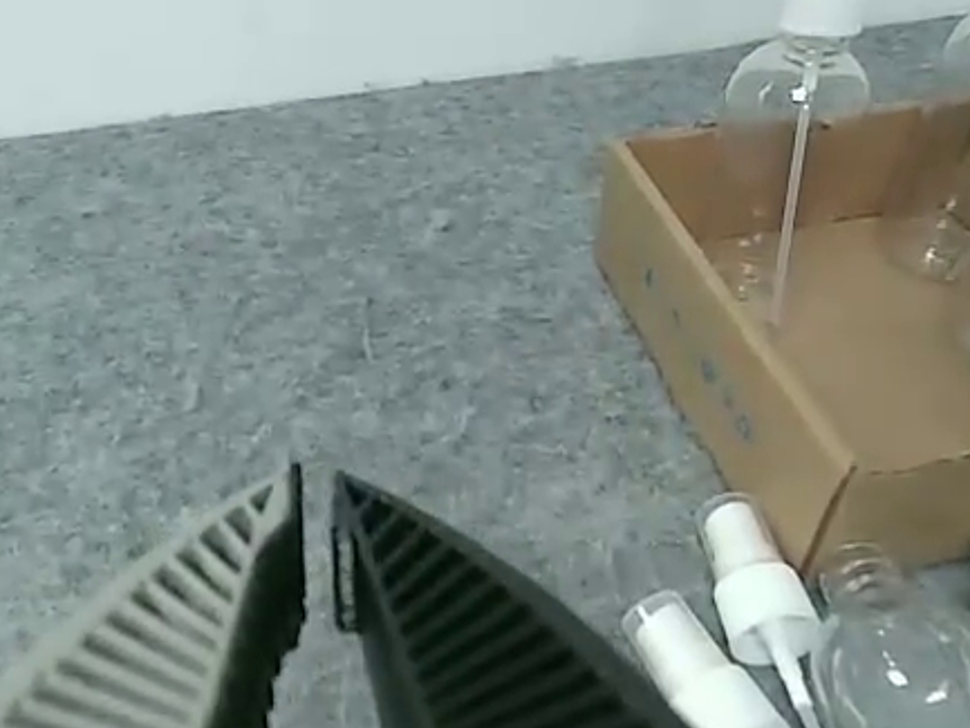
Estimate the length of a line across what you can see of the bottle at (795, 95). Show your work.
True size ≈ 3.5 cm
Edges: (735, 71), (845, 115)
Size in the image = sqrt((845 - 735)^2 + (115 - 71)^2) = 118 px
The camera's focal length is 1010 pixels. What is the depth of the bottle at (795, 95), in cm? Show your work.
Distance = focal length * true size / size in the image = 1010 * 3.5 / 118 = 30.0 cm
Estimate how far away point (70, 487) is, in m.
0.309
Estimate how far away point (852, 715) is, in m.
0.244
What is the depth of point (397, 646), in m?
0.099
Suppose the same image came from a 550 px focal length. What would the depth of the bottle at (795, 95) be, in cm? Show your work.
Distance = focal length * true size / size in the image = 550 * 3.5 / 118 = 16.3 cm
